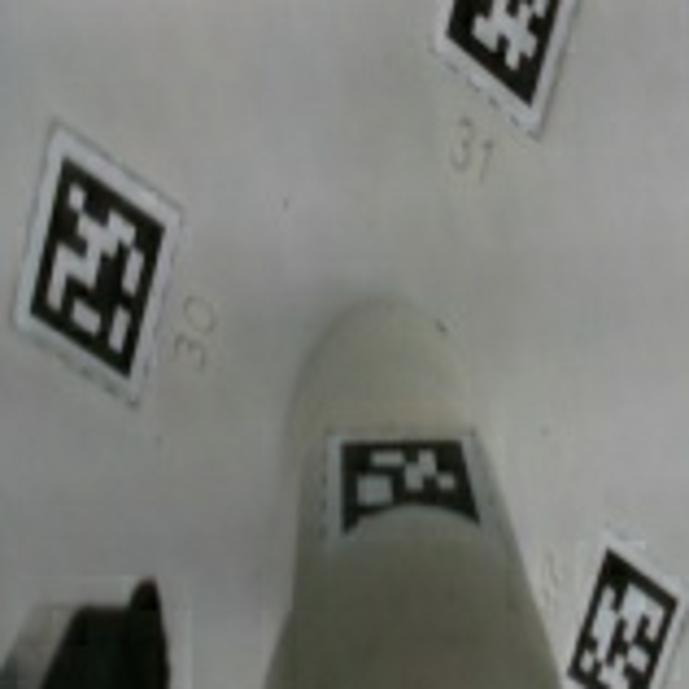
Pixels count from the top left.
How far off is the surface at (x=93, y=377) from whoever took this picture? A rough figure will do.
About 15 centimetres

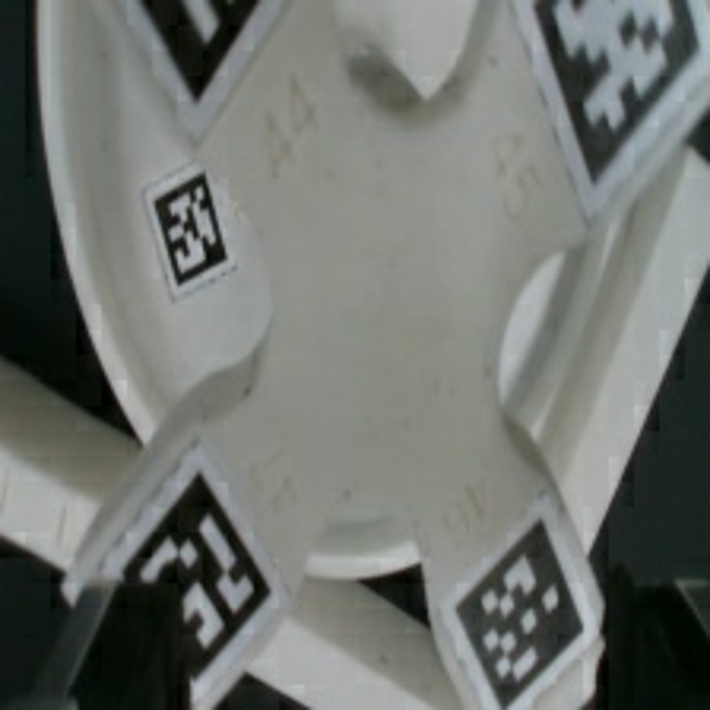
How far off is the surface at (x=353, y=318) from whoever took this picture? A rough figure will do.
About 8 centimetres

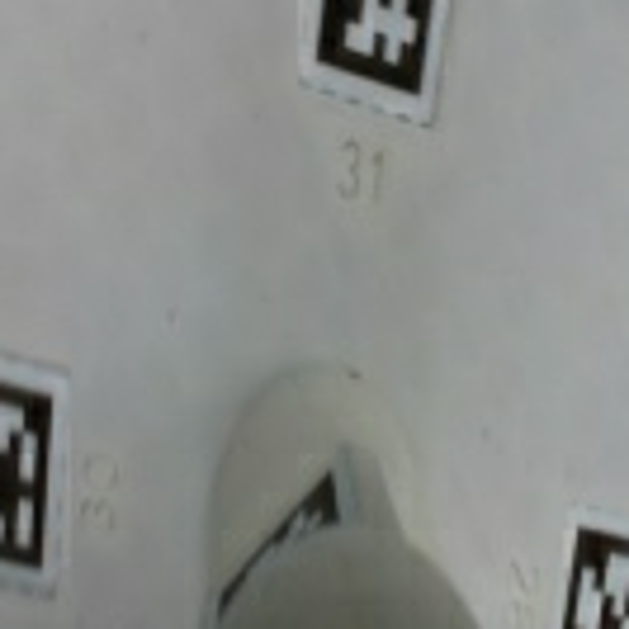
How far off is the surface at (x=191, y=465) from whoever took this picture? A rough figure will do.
About 14 centimetres

